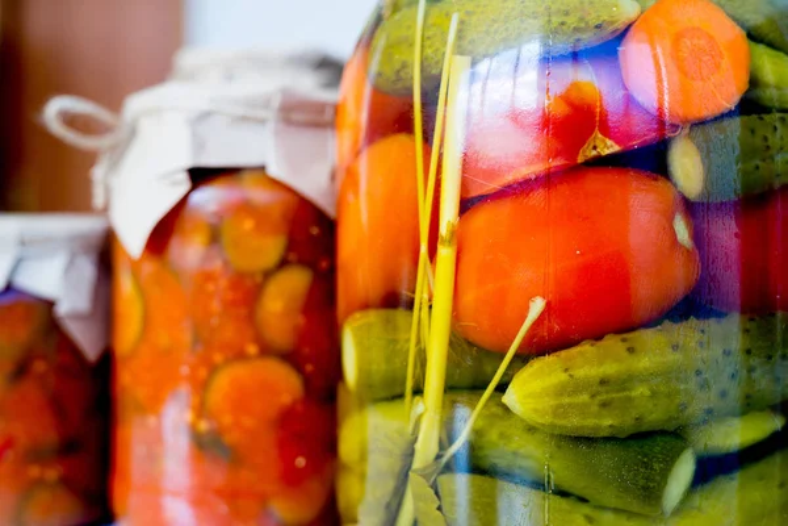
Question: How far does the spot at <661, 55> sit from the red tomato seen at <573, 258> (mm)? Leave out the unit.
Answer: 63

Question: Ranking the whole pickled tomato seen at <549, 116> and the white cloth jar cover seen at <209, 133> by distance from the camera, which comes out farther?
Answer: white cloth jar cover

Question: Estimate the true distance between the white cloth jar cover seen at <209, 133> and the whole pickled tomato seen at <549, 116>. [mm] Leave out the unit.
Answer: 173

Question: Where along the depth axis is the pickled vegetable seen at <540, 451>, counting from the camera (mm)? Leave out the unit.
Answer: 355

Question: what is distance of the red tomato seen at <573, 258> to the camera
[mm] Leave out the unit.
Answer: 351

